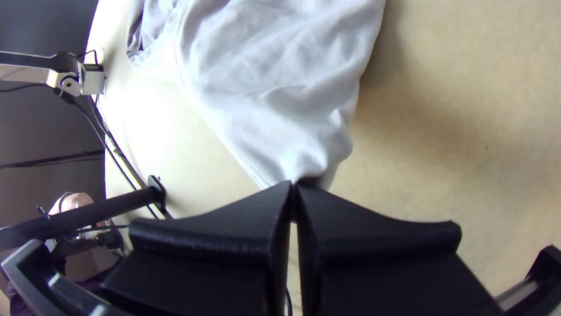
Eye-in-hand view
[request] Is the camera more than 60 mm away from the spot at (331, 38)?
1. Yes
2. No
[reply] 1. Yes
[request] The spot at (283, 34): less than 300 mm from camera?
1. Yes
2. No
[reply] 1. Yes
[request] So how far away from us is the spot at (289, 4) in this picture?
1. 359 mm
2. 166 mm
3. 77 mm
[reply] 2. 166 mm
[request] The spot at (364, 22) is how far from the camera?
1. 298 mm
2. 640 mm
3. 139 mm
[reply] 3. 139 mm
